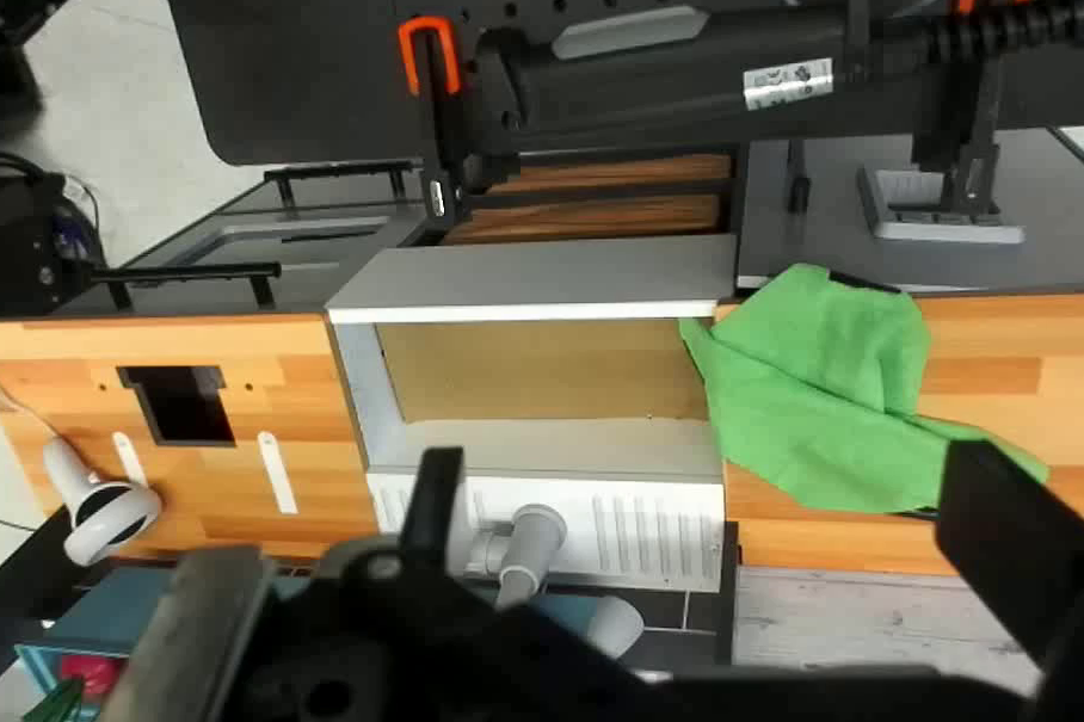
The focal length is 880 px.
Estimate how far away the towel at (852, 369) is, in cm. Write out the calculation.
Actual span ≈ 20.2 cm
Opposite edges: (818, 266), (900, 511)
Apparent span = √((900 − 818)² + (511 − 266)²) = 258 px
Depth = focal length × actual span / apparent span = 880 × 20.2 / 258 = 68.9 cm
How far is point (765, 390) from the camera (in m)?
0.671
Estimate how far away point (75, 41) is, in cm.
133.4
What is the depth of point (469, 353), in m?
0.841
